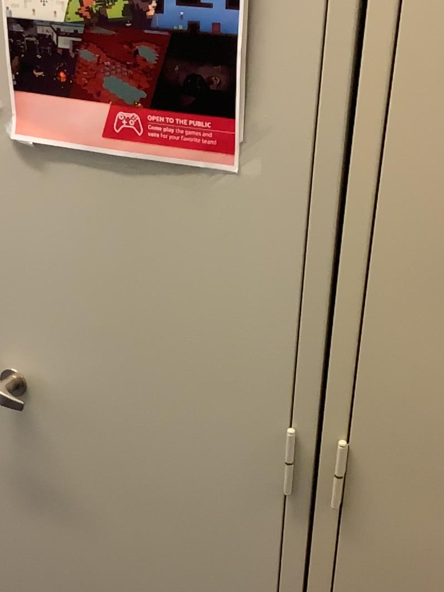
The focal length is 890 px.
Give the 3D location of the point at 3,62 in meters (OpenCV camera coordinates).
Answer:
(-0.26, -0.28, 1.05)

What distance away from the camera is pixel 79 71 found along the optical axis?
39.7 inches

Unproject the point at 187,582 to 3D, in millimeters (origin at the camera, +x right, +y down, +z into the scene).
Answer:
(-47, 391, 1228)

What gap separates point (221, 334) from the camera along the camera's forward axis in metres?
1.07

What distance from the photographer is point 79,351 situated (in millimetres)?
1165

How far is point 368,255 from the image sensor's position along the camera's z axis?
0.96 metres

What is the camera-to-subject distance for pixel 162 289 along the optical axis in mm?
1078

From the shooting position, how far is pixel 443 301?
0.94 metres

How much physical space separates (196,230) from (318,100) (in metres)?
0.21

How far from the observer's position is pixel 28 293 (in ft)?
3.83

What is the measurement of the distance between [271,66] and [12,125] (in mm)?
343

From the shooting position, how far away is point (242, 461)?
1.12m

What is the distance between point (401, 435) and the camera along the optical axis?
1.01 metres

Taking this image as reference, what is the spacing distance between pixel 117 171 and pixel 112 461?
0.40m

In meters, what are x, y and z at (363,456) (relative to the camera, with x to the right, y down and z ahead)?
(0.16, 0.19, 1.04)
